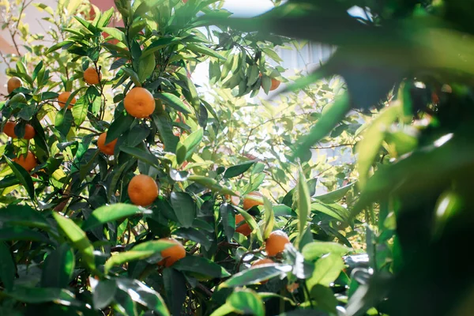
[request] From where the camera stands, is the blurred green leaf at (111, 214) or the orange fruit on branch at (143, 190) closer?
[reply] The blurred green leaf
[request] distance from camera to the green leaf at (374, 140)? A rough figure will do.
[reply] Roughly 862 millimeters
[request] Which is closer to the camera if you compare the spot at (449, 59) and the ripe orange at (139, 103)?
[reply] The spot at (449, 59)
[request] What distance separates the spot at (358, 1) from the camera? A rough figure will do.
[reply] Roughly 861 millimeters
[request] Need depth of the spot at (79, 146) from the camera. A rough figure will do.
[reply] Roughly 1779 millimeters
[request] How far away does the spot at (451, 169) sit from the point where this was shot? A rough figure will do.
[reply] Roughly 803 millimeters
[request] Next, the distance between the ripe orange at (139, 103) and the green leaf at (374, 140). A rough figure will do.
[reply] Roughly 789 millimeters
